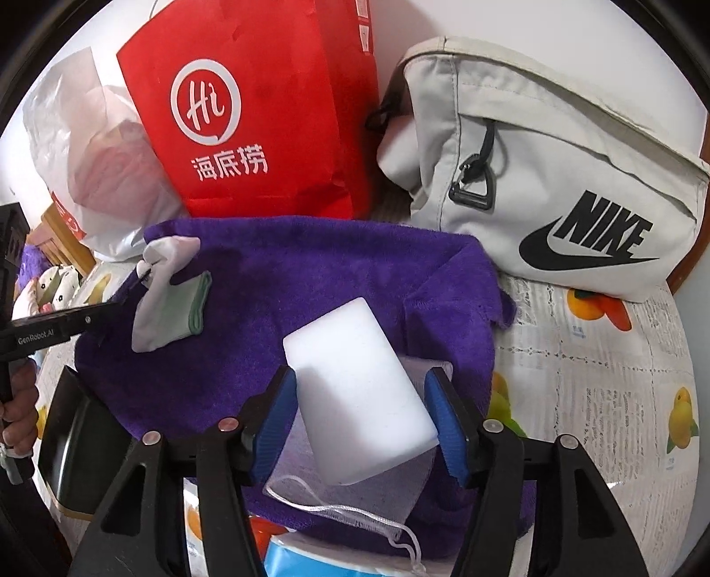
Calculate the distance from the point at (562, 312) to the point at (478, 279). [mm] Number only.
97

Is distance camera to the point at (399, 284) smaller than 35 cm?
yes

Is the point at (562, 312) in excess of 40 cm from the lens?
no

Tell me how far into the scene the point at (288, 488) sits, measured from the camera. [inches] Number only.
4.7

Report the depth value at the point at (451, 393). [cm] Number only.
8.6

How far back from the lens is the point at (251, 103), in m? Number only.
0.152

